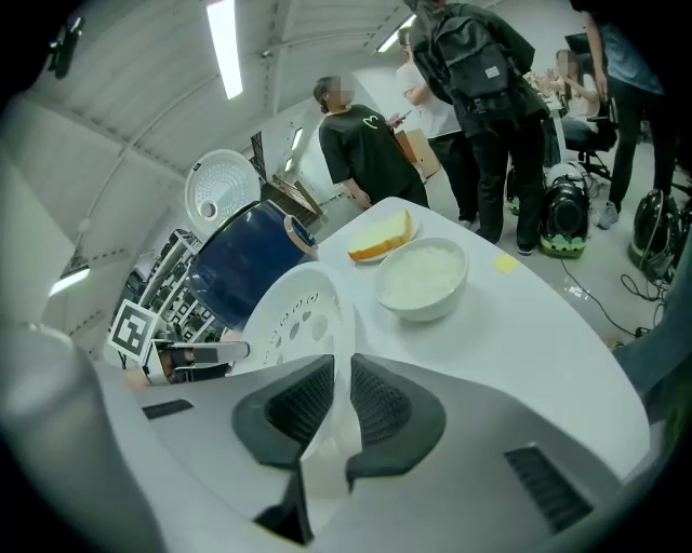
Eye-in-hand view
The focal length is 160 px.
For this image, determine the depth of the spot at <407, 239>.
9.8in or so.
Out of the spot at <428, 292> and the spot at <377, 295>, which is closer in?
I'd say the spot at <428, 292>.
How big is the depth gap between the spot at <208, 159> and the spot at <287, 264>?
Estimated 2.4in.
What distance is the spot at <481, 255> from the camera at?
It's roughly 6.3in from the lens.
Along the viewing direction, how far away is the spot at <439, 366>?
The depth is 4.6in.
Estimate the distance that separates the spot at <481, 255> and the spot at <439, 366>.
Around 5.4in, point to point.
